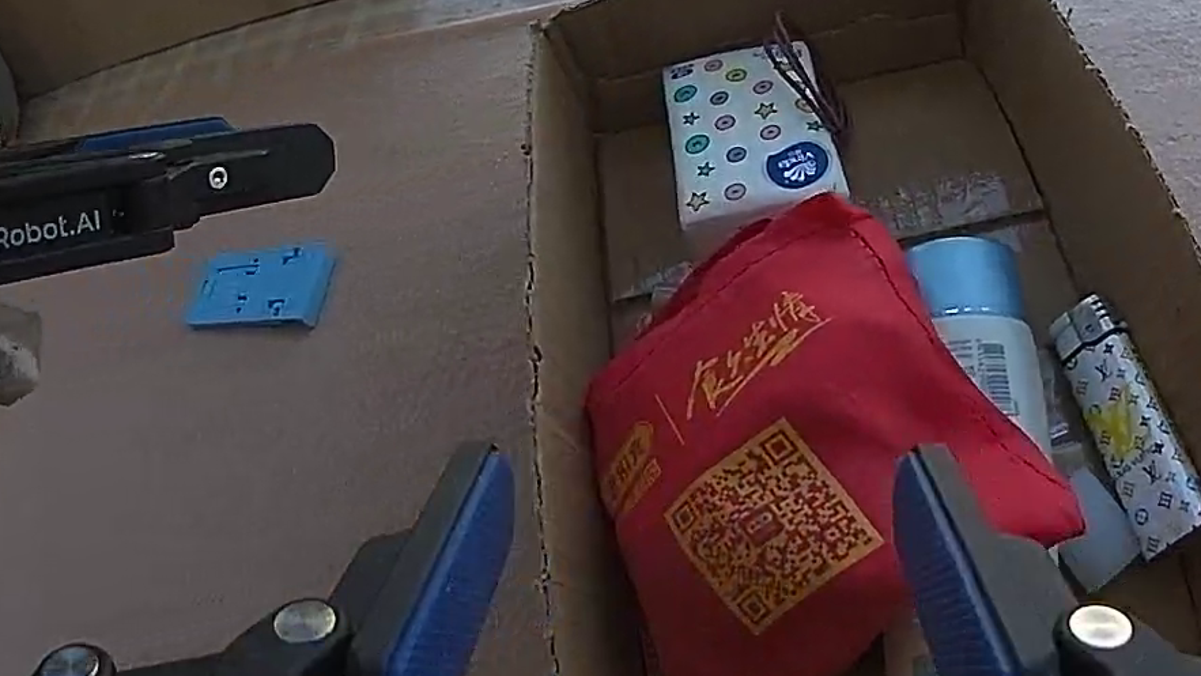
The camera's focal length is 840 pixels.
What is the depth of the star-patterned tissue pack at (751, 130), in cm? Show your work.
Real size ~ 5.1 cm
Opposite edges: (670, 150), (820, 114)
Size in the image = sqrt((820 - 670)**2 + (150 - 114)**2) = 154 px
Depth = focal length * real size / size in the image = 840 * 5.1 / 154 = 27.8 cm
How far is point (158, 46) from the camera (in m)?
0.473
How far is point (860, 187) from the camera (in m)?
0.291
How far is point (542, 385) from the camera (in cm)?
21.0
